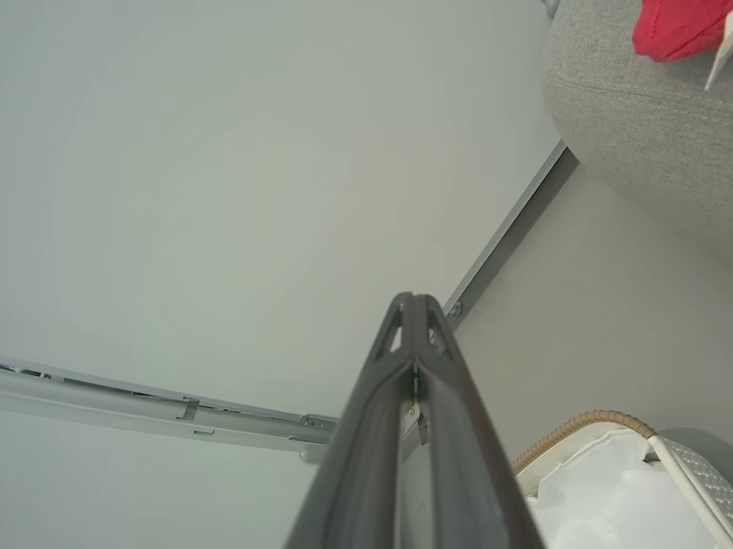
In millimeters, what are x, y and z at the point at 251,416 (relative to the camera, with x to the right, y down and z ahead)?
(-260, 326, 880)

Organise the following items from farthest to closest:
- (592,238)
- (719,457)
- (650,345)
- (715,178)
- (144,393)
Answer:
(144,393) > (592,238) > (650,345) > (719,457) > (715,178)

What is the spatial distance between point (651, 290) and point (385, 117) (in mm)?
454

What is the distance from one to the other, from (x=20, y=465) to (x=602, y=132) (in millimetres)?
881

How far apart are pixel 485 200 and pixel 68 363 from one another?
0.853 m

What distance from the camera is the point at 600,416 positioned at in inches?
13.10

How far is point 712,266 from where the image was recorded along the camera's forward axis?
405mm

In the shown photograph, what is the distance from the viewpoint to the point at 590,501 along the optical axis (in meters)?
0.395

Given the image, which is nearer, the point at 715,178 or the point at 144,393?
the point at 715,178

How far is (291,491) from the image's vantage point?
0.731 metres

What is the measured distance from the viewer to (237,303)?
0.730 m

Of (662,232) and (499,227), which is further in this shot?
(499,227)

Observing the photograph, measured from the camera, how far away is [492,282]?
79.3cm

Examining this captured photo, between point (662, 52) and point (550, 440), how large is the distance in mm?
354

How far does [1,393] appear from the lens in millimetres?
690

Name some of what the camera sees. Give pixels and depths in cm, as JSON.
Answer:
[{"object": "seat", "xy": [715, 145], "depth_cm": 16.6}]

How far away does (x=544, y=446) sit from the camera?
37.8cm

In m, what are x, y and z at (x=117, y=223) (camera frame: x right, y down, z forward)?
(-0.392, -0.080, 0.622)
